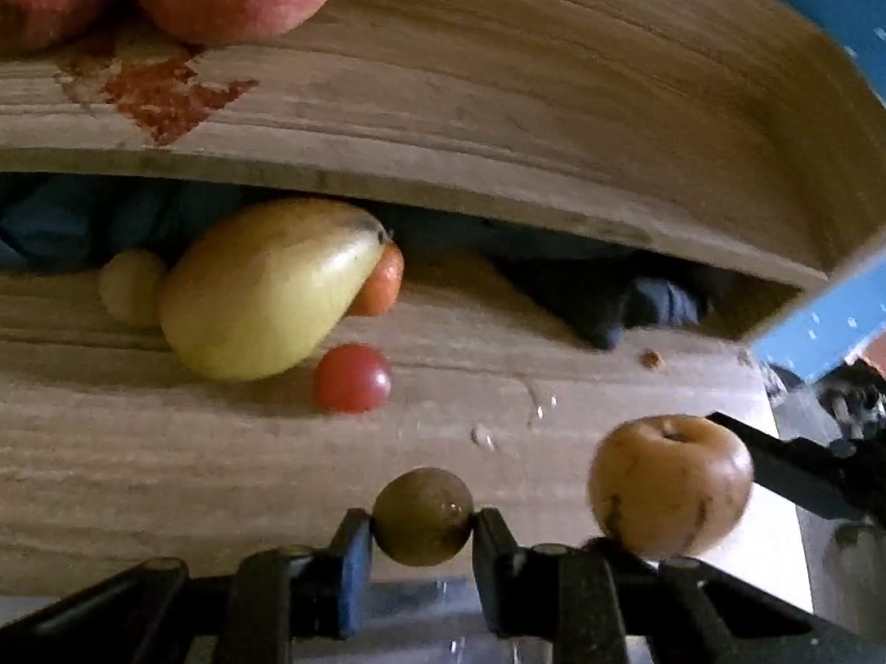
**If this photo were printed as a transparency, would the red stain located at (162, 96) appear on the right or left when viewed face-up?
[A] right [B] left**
[B] left

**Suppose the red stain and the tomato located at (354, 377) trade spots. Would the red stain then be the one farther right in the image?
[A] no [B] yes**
[B] yes

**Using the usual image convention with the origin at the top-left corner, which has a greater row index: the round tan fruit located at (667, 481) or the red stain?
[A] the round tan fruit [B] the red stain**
[A] the round tan fruit

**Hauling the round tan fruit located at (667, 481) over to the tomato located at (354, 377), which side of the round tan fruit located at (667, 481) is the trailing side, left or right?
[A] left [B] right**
[B] right

